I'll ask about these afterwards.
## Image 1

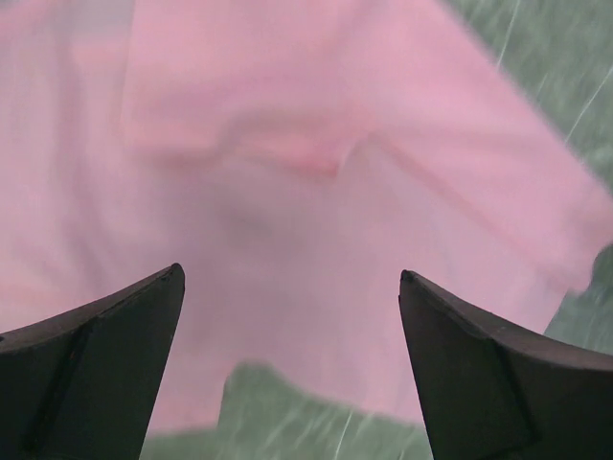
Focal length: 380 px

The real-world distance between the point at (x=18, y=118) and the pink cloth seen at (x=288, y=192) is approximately 16.4 cm.
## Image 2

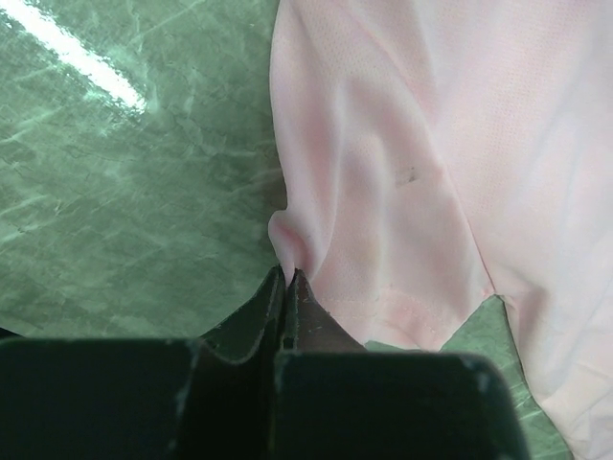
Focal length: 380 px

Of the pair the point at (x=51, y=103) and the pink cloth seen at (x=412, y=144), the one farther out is the pink cloth seen at (x=412, y=144).
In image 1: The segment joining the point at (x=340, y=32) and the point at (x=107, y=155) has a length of 17.6 cm.
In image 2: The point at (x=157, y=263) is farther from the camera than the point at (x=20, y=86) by 4.1 cm.
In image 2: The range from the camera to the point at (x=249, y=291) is 17.8 cm.
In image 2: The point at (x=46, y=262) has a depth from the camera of 14.9 cm.
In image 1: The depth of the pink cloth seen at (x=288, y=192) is 27.5 cm.
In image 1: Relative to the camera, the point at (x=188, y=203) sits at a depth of 24.8 cm.
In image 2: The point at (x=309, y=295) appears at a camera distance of 11.3 cm.
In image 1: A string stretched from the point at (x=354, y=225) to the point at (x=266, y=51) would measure 14.5 cm.
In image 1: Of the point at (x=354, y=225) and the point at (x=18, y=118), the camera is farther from the point at (x=354, y=225).
